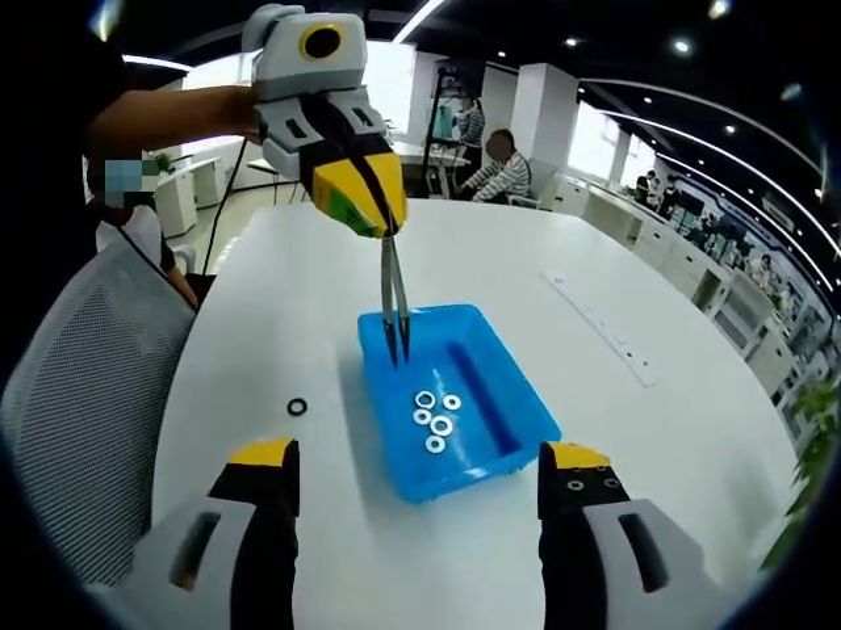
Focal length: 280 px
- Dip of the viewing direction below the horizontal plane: 38°
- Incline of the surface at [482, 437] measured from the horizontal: 0°
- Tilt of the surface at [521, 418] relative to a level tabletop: 83°
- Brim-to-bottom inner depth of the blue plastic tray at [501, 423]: 5.0 centimetres
